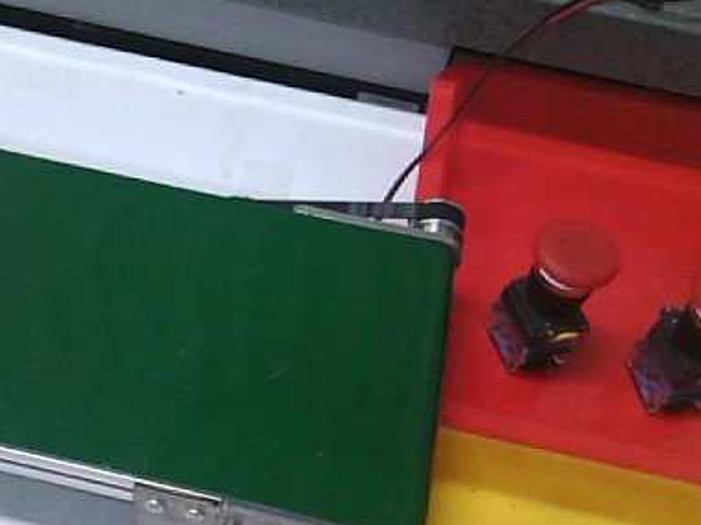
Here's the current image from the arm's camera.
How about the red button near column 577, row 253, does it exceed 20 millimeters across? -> Yes.
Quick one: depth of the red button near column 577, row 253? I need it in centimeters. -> Depth: 40.9 centimeters.
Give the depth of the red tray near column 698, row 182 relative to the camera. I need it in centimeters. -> Looks like 54.5 centimeters.
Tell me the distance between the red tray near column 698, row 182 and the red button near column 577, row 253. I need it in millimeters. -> About 192 millimeters.
